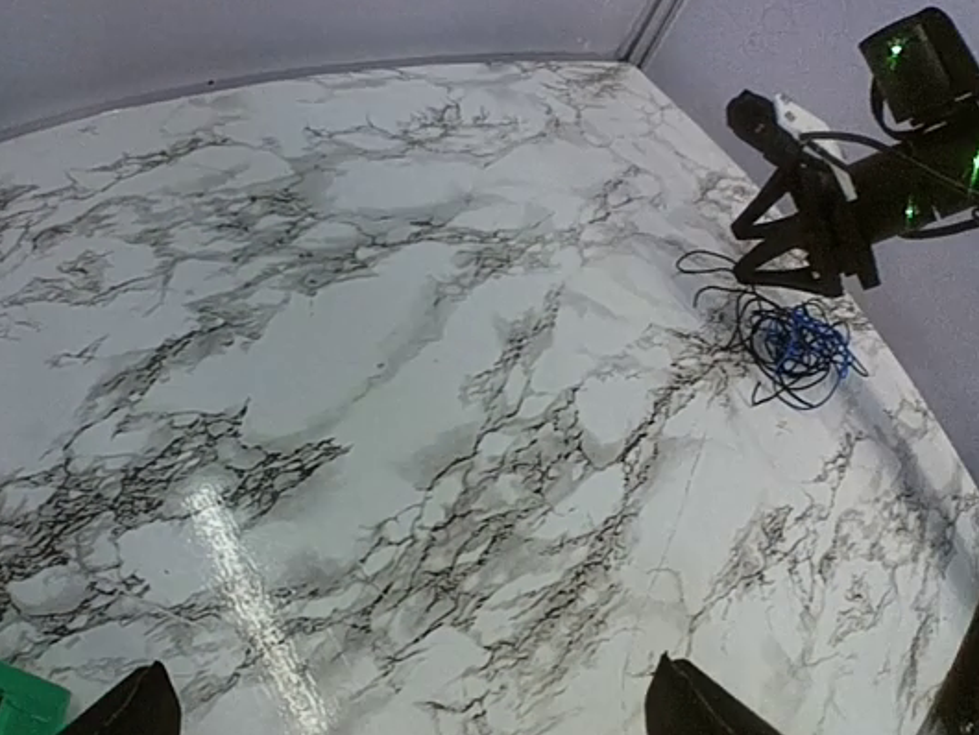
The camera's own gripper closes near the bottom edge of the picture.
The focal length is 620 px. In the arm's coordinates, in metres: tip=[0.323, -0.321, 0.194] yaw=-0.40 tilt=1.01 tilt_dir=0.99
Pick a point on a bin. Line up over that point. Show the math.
Bin: at (8, 711)
Going straight down, the gripper lands at: (307, 717)
Gap right in the picture ≈ -0.120 m
Gap up in the picture ≈ -0.013 m
Picture right, in the arm's axes = (cos(yaw), sin(yaw)) = (cos(-0.40), sin(-0.40)) = (0.921, -0.389)
Picture up, in the arm's axes = (-sin(yaw), cos(yaw)) = (0.389, 0.921)
Move = gap right × picture right + gap up × picture up = -0.120 × (0.921, -0.389) + (-0.013) × (0.389, 0.921) = (-0.116, 0.035) m
Goal = tip + move = (0.323, -0.321) + (-0.116, 0.035) = (0.207, -0.286) m
Distance to move = √((-0.116)² + 0.035²) = 0.121 m
Lined up before the move (within 0.02 m)? 0.121 ≥ 0.02, so no
